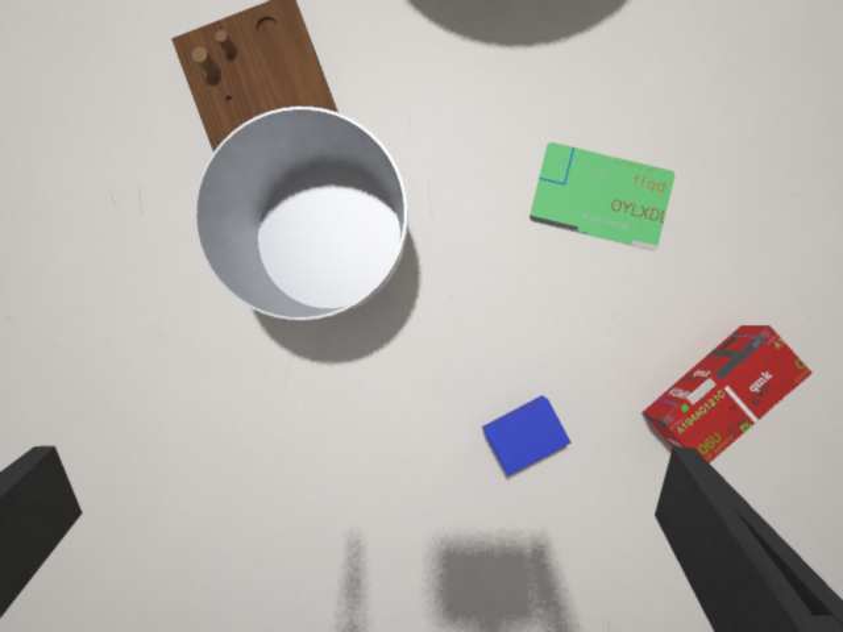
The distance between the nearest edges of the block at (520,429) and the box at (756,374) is 53 millimeters.
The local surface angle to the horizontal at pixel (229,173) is 87°.
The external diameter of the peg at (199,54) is 9 millimeters.
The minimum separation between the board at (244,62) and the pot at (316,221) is 11 millimeters.
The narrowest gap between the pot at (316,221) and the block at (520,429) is 108 millimeters.
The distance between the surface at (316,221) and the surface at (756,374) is 287 millimeters.
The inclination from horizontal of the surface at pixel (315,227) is 0°.
